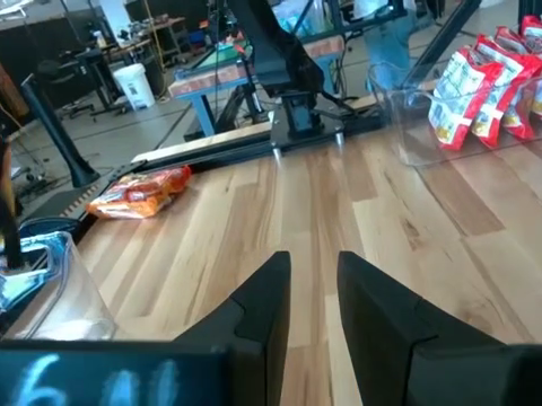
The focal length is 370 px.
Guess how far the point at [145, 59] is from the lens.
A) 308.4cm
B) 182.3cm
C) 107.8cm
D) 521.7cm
D) 521.7cm
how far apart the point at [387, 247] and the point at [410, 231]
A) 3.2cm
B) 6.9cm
A) 3.2cm
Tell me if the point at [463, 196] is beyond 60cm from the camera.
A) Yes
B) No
B) No
